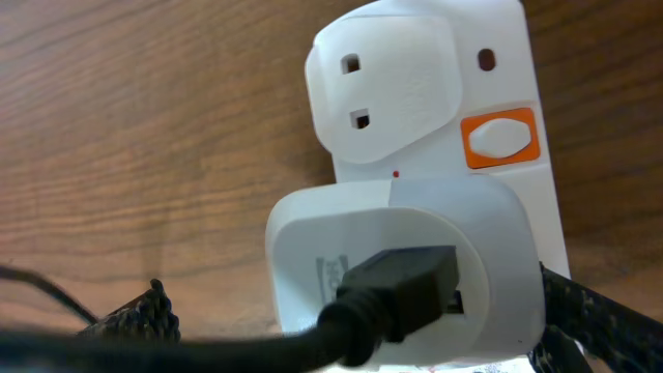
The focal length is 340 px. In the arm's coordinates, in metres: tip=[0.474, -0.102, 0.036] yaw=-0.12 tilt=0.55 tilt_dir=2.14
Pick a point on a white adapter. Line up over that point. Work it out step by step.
White adapter: pixel (422, 79)
Spot straight below the gripper: (327, 308)
Offset right in the image ≈ 0.023 m
Offset up in the image ≈ 0.066 m
Image right, in the arm's axes = (cos(yaw), sin(yaw)) = (cos(-0.12), sin(-0.12)) = (0.993, -0.120)
Image up, in the arm's axes = (-sin(yaw), cos(yaw)) = (0.120, 0.993)
Move = offset right · image right + offset up · image up = 0.023 · (0.993, -0.120) + 0.066 · (0.120, 0.993) = (0.031, 0.063) m
New position = tip + move = (0.474, -0.102) + (0.031, 0.063) = (0.505, -0.039) m
Length of the move = √(0.031² + 0.063²) = 0.070 m
Lined up already (within 0.02 m)? 0.070 ≥ 0.02, so no
